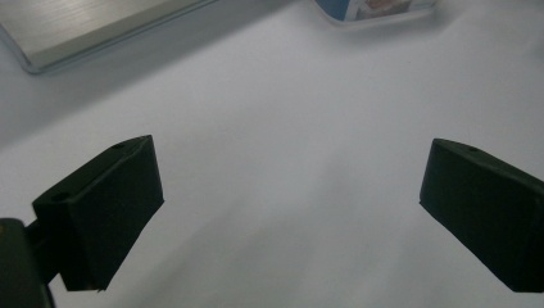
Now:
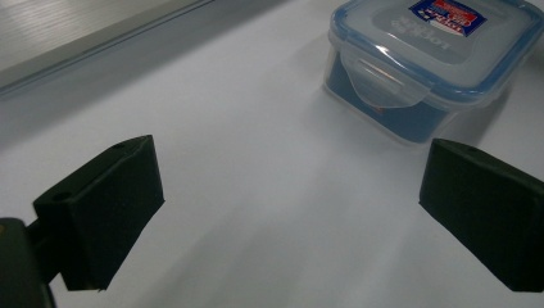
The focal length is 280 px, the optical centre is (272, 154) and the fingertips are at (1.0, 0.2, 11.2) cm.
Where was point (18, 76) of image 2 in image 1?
[64, 53]
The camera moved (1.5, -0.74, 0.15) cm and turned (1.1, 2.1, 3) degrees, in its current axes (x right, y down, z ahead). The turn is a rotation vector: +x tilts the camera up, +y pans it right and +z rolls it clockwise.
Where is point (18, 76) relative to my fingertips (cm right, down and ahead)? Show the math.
Match in image 1: (64, 53)
Lens distortion: small
Corrected for the turn = (64, 53) rotated by (-1.1, -2.1, -3) degrees = (44, 68)
Disparity in x = 44 - 18 = 26 px
Pixels from centre = 44 - 272 = -228 px
Depth = (focal length * move right - pixels from centre * move ahead) / disparity = (280 * 1.5 - (-228) * 0.15) / 26 = (420 - (-34.2)) / 26 = 454.2 / 26 = 17.5 cm
Right of the camera = (x - centre x) * depth / focal length = (18 - 272) * 17.5 / 280 = -15.9 cm
Down from the camera = (y - centre y) * depth / focal length = (76 - 154) * 17.5 / 280 = -4.9 cm
Offset = (right, down, depth) - fingertips = (-15.9, -4.9, 17.5) - (1.0, 0.2, 11.2) = (-16.9, -5.1, 6.3) cm
Would the fingertips close on that exact spot? no
